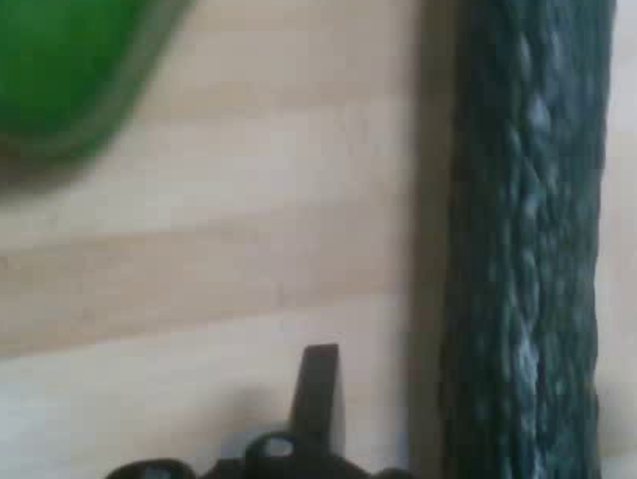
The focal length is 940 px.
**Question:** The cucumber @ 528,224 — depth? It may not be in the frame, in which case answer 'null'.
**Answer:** 0.205m

